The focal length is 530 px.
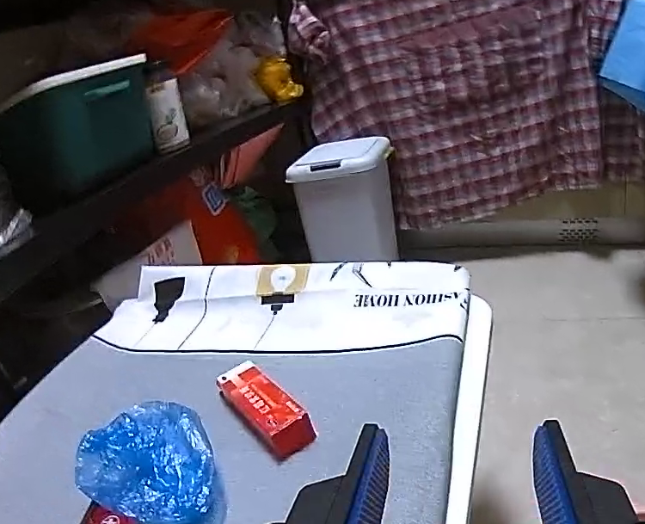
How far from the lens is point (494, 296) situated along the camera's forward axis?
3.669 feet

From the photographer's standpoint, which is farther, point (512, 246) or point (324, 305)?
point (512, 246)

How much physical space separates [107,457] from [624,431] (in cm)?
70.2

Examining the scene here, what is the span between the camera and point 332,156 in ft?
3.66

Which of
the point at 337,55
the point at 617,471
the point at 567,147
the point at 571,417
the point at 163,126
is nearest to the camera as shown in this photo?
the point at 617,471

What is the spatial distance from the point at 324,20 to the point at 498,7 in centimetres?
40.0

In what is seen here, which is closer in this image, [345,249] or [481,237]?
[345,249]

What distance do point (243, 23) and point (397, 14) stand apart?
14.86 inches

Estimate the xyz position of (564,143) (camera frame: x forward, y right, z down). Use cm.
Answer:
(109.1, 53.4, -28.1)

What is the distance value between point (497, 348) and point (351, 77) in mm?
711

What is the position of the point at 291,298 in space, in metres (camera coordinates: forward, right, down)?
(0.572, -0.034, 0.039)

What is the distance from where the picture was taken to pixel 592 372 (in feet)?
2.66

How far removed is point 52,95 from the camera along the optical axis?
23.93 inches

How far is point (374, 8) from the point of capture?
3.673ft

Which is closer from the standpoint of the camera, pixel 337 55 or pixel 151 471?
pixel 151 471

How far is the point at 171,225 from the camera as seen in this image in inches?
36.46

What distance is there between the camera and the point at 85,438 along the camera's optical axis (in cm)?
35.9

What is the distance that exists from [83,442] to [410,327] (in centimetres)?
30.2

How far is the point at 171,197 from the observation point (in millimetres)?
940

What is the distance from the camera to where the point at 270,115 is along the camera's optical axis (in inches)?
43.78

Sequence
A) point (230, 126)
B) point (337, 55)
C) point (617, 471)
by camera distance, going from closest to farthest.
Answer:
point (617, 471), point (230, 126), point (337, 55)

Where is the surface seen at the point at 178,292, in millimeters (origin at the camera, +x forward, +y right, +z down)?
(643, -181, 35)

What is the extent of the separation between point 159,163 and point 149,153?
0.174ft
